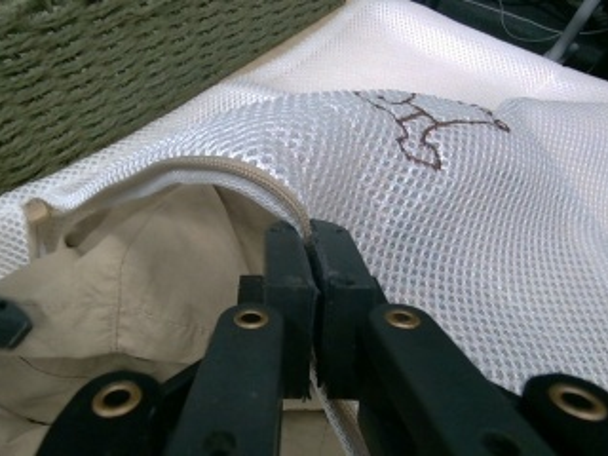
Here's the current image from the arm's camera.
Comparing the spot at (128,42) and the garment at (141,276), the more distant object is the spot at (128,42).
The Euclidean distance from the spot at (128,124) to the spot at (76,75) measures 5.6 cm.
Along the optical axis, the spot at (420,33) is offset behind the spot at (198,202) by 23.3 cm.
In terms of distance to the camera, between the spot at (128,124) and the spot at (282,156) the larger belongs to the spot at (128,124).
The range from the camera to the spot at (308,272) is 8.5 cm.
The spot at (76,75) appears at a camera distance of 22.6 cm.
